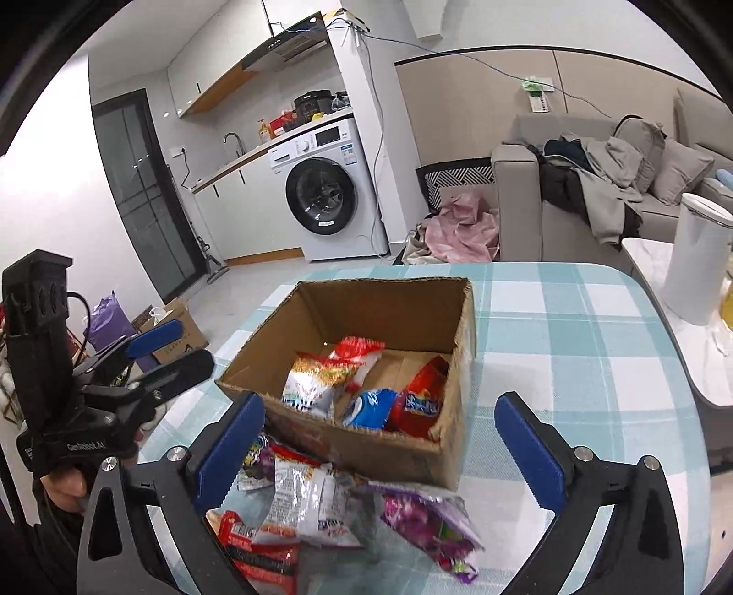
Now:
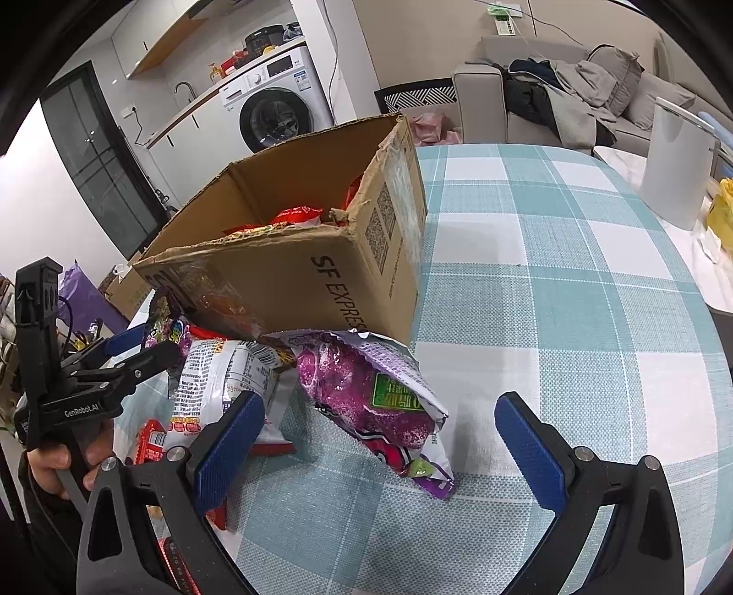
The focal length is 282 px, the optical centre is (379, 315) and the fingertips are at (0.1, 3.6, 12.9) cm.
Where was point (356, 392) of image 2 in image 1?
[428, 529]
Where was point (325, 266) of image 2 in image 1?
[419, 459]
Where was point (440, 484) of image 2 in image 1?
[469, 575]
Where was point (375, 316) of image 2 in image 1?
[441, 476]
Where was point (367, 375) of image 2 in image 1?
[436, 519]
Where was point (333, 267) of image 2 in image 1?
[425, 460]
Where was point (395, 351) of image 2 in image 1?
[454, 504]
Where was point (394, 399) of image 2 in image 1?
[452, 535]
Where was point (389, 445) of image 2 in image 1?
[444, 557]
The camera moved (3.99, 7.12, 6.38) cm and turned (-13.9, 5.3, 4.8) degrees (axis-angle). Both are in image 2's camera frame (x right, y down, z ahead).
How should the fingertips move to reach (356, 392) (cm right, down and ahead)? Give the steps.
Same point in image 1: (428, 529)
Lens distortion: too large to triangulate
Depth by eye ≈ 11.9 cm
Right of the camera = (x - centre x) * depth / focal length = (356 - 379) * 11.9 / 282 = -1.0 cm
Down from the camera = (y - centre y) * depth / focal length = (392 - 315) * 11.9 / 282 = 3.2 cm
Offset = (right, down, depth) - fingertips = (-1.0, 3.2, 11.9) - (0.1, 3.6, 12.9) = (-1.1, -0.4, -1.0) cm
Between the fingers? yes
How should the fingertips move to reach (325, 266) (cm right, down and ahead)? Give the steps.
Same point in image 1: (419, 459)
Lens distortion: too large to triangulate
Depth by eye ≈ 12.5 cm
Right of the camera ≈ -2.5 cm
Down from the camera ≈ -2.3 cm
Offset = (right, down, depth) - fingertips = (-2.5, -2.3, 12.5) - (0.1, 3.6, 12.9) = (-2.6, -5.9, -0.4) cm
Between the fingers? no
